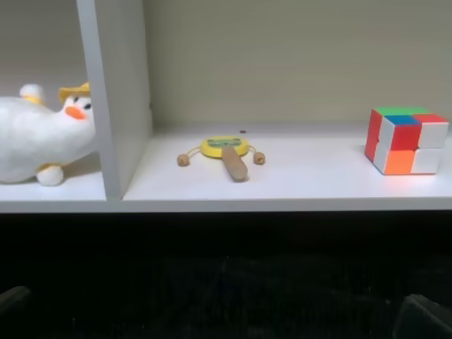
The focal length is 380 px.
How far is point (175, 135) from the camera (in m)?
0.453
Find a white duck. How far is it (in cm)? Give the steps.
Pixel: (23, 141)
Endpoints: (4, 97), (5, 183)
Apparent span = √((5 - 4)² + (183 - 97)²) = 86 px
Actual span ≈ 7.6 cm
Distance from the camera = focal length × actual span / apparent span = 380 × 7.6 / 86 = 33.6 cm
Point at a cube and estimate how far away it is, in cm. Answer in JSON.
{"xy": [407, 141], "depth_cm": 33.2}
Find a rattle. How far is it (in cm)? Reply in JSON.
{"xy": [225, 153], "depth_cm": 38.4}
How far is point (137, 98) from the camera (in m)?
0.389
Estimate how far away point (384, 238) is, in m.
0.401
